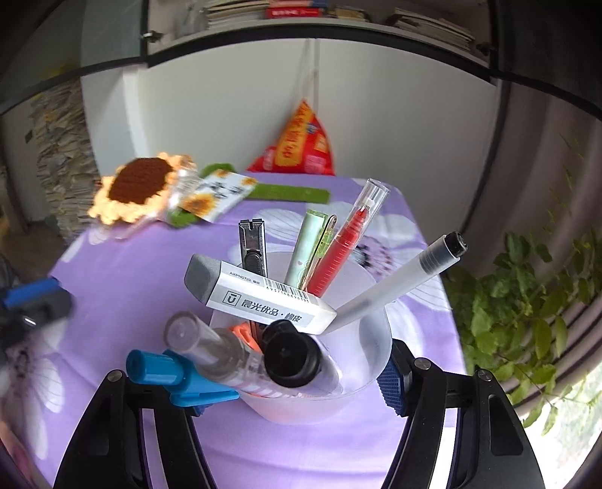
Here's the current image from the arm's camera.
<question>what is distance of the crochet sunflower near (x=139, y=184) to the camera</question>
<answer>28.1 cm</answer>
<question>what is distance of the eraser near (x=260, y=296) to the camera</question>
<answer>8.0 cm</answer>
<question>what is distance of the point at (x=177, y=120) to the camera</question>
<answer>51.2 cm</answer>
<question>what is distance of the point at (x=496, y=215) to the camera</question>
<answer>52.1 cm</answer>
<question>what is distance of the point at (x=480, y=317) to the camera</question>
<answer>28.4 cm</answer>
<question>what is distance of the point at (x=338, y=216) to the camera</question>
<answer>31.1 cm</answer>
